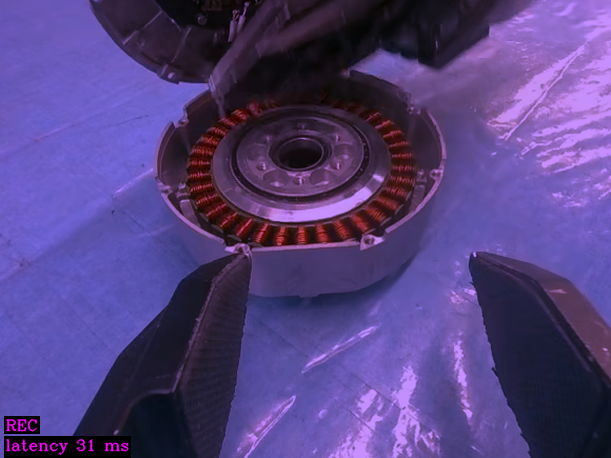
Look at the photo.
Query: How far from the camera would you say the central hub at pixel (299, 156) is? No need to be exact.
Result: 6 in
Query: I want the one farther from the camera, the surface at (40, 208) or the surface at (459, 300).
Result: the surface at (40, 208)
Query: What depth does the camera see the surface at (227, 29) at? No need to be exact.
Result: 5 in
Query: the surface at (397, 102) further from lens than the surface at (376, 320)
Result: yes
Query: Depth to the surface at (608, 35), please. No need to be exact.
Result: 10 in
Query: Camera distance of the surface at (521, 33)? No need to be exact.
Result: 10 in
